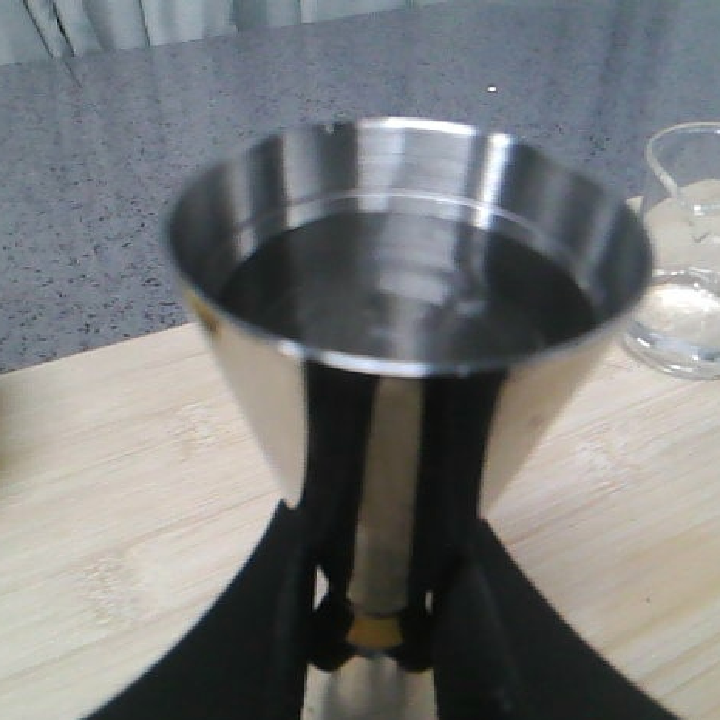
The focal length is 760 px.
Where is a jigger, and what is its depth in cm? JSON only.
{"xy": [408, 286], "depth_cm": 10.2}
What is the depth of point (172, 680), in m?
0.07
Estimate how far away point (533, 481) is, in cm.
19.8
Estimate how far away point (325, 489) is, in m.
0.08
